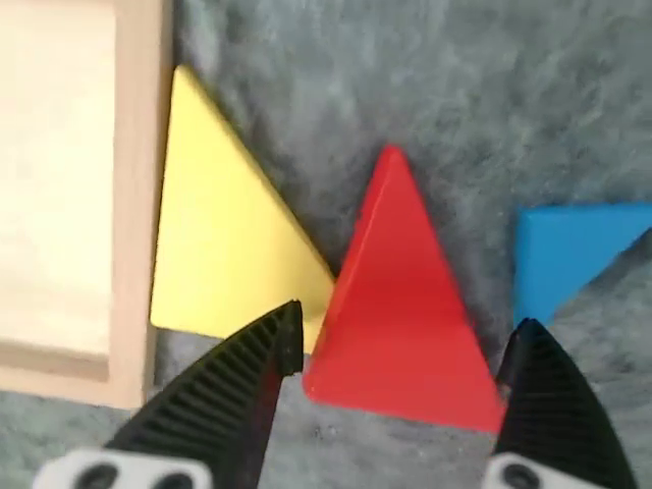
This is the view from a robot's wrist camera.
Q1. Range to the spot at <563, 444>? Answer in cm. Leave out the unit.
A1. 8.0

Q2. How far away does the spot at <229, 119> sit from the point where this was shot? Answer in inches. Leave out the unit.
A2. 5.1

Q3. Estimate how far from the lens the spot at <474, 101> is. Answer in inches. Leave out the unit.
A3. 4.8

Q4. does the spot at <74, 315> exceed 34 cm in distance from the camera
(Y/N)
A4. N

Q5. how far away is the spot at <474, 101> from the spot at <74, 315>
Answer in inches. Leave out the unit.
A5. 5.5

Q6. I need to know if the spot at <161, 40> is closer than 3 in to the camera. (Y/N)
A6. N

